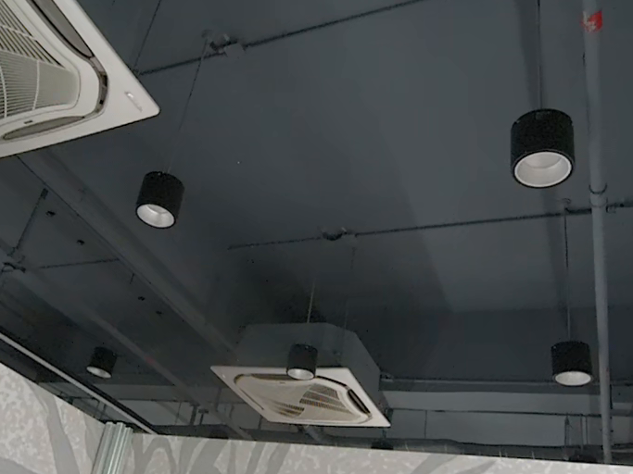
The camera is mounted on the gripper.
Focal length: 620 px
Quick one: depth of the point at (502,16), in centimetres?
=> The point at (502,16) sits about 266.3 cm away.
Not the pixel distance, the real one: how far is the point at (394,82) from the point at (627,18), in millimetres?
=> Close to 940 mm.
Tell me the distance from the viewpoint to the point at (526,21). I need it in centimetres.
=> 266.9 cm from the camera.
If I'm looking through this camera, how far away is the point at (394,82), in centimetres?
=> Roughly 299.7 cm.
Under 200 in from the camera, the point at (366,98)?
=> Yes.
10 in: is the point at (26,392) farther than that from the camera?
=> Yes.
